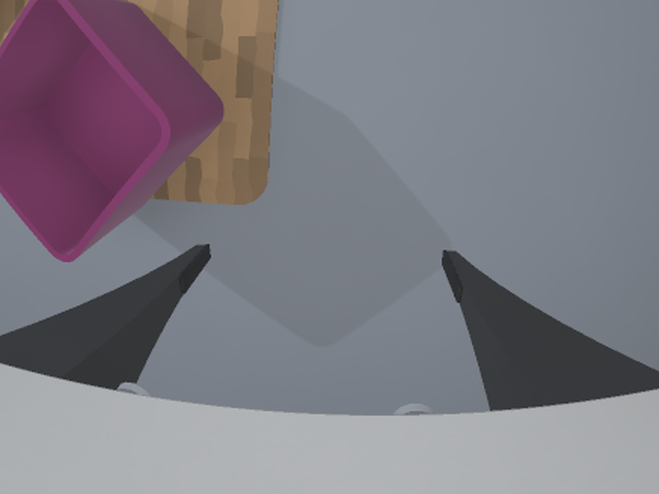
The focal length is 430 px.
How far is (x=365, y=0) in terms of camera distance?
0.645 feet

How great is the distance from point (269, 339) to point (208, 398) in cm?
8.1

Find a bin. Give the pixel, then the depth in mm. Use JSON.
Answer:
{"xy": [85, 116], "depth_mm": 223}

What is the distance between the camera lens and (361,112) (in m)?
0.22

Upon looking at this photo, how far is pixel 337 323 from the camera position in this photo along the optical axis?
0.28m

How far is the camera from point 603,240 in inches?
9.57

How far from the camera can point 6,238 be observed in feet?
0.88

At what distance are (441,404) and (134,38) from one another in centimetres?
30.8

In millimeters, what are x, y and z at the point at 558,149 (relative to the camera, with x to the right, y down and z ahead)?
(134, -56, 222)

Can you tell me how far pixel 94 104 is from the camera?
22.0cm

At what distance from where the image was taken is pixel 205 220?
251mm

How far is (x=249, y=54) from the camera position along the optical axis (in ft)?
0.69

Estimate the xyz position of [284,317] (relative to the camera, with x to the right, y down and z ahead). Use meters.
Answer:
(-0.030, 0.046, 0.276)
